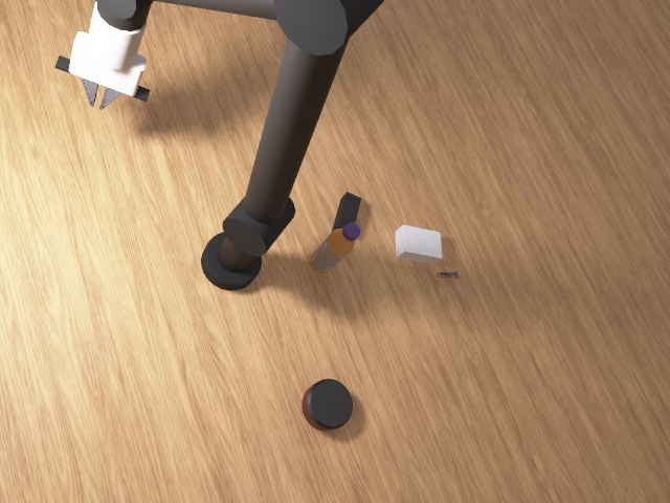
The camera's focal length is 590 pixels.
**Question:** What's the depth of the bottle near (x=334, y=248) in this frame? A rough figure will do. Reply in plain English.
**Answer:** The camera sees the bottle near (x=334, y=248) at a depth of 106 cm.

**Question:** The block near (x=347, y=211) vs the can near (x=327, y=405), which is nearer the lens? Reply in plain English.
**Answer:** Checking the block near (x=347, y=211) against the can near (x=327, y=405), the one with less depth is the can.

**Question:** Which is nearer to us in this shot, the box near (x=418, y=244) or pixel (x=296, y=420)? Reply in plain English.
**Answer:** Of the two, the box near (x=418, y=244) and pixel (x=296, y=420), the one nearest the camera is pixel (x=296, y=420).

